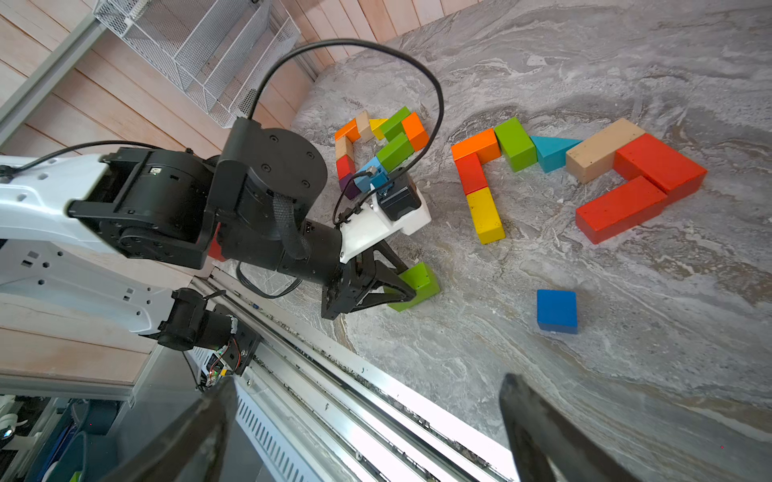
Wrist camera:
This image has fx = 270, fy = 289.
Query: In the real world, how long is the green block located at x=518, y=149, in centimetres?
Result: 6.6 centimetres
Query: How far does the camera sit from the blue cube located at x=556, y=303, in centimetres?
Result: 25.0 centimetres
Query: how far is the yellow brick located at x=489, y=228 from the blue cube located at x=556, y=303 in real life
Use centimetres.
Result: 10.1 centimetres
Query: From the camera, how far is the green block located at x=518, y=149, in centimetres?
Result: 34.1 centimetres
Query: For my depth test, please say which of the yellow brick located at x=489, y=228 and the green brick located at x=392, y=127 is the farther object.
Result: the green brick
